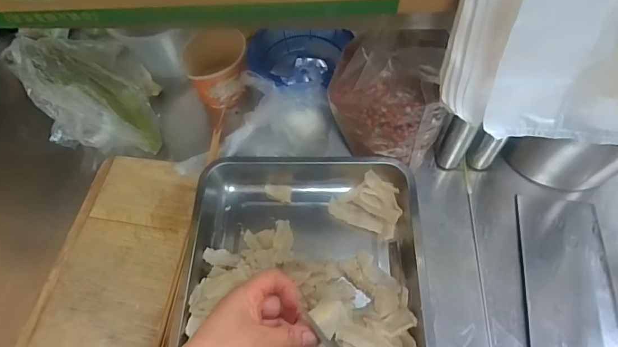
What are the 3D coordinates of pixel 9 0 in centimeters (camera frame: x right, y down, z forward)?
(-27.6, -15.9, 34.9)

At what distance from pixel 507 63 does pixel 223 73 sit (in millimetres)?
457

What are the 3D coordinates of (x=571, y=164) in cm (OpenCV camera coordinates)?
(38.4, -1.3, 58.8)

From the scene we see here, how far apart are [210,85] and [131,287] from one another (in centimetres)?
33.7

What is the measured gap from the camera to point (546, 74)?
0.31 meters

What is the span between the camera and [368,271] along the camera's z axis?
19.66 inches

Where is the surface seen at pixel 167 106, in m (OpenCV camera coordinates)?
(-0.275, -0.129, 0.743)

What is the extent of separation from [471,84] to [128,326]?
479 millimetres

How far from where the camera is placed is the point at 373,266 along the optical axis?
0.51 m

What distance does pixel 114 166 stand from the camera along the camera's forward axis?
60.2 cm

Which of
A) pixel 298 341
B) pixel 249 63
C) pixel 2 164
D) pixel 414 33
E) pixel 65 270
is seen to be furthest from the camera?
pixel 2 164

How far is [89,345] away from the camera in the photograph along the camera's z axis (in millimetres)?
469

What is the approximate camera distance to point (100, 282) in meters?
0.51

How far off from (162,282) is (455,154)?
453mm

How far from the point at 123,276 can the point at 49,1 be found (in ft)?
1.11

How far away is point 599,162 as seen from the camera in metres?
0.57

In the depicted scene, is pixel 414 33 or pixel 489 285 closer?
pixel 414 33

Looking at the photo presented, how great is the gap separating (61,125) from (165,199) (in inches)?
8.81

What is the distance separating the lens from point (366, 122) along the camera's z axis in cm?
49.4

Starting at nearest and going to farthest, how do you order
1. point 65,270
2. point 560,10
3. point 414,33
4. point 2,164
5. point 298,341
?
point 560,10 < point 298,341 < point 414,33 < point 65,270 < point 2,164

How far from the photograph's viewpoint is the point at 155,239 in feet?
1.77

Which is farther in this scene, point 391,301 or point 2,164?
point 2,164

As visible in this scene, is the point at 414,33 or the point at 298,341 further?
the point at 414,33
